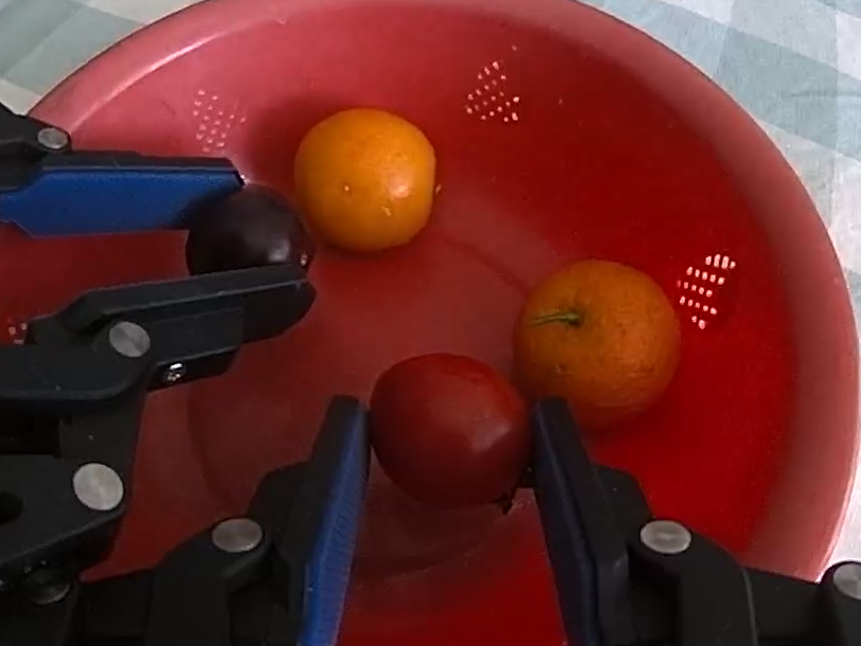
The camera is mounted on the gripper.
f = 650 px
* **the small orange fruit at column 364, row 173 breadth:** 1.4 inches
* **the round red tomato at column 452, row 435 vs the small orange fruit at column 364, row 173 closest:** The round red tomato
